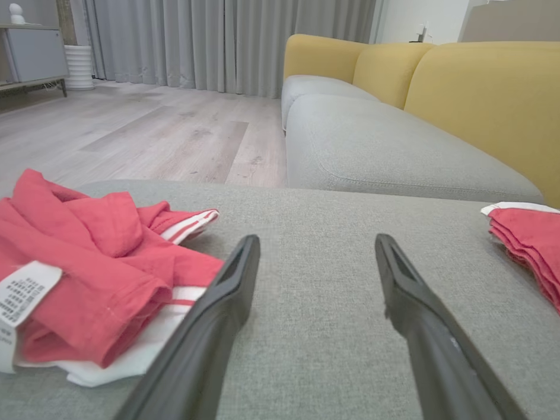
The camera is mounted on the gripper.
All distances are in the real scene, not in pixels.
Distance (the spot at pixel column 464, row 56, the spot at pixel column 165, row 250): 1.291m.
viewer distance to the spot at pixel column 65, row 113: 2.054m.
camera depth of the spot at pixel column 464, row 56: 1.033m.
est. distance the spot at pixel column 253, row 95 to the spot at pixel column 261, row 400: 3.553m.
direct distance the spot at pixel column 168, row 47–the spot at pixel column 65, row 113: 1.641m.
the spot at pixel column 261, row 400/the spot at pixel column 253, row 95 farther from lens: The spot at pixel column 253, row 95.
